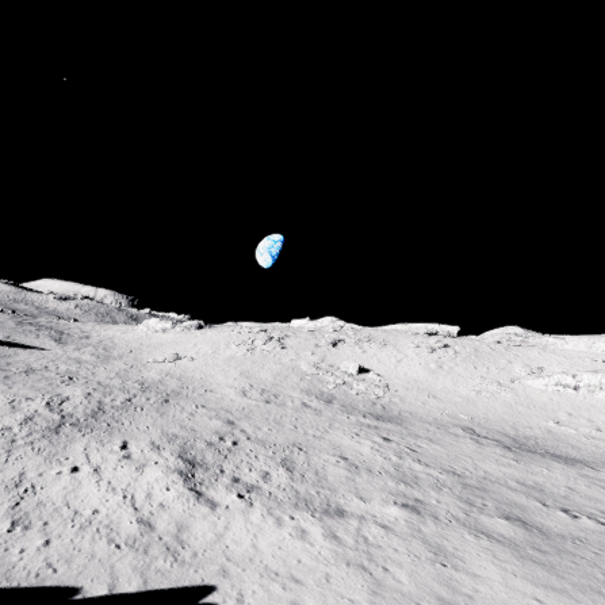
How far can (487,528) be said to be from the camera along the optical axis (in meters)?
16.5

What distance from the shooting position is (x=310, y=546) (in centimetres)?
1428

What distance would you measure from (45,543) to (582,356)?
5776 centimetres

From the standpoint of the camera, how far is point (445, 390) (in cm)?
4559

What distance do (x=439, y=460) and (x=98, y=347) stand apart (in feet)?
153

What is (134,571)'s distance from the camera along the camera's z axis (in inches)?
466

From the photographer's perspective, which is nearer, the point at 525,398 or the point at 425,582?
the point at 425,582

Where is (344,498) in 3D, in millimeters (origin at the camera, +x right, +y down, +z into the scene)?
(1725, 8457, 18269)

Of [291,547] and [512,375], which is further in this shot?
[512,375]

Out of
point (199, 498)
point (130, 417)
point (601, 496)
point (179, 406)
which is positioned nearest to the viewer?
point (199, 498)

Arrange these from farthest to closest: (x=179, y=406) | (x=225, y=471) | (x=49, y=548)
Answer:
(x=179, y=406) → (x=225, y=471) → (x=49, y=548)

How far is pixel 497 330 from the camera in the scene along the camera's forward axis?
66653 mm

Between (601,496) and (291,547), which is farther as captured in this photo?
(601,496)

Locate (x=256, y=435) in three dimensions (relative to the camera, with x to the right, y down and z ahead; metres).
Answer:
(-2.90, 8.28, 26.01)

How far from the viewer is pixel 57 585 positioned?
35.1ft

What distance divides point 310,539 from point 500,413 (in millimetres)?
31202

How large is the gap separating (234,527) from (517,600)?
29.1 feet

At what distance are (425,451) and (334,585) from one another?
51.3ft

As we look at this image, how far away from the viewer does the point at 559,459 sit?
29.2 metres

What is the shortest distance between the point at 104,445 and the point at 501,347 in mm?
51678

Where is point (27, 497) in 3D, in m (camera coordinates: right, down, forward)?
(-10.61, 7.58, 15.25)

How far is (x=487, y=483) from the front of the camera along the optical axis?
21.5m

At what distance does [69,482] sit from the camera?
55.6 feet
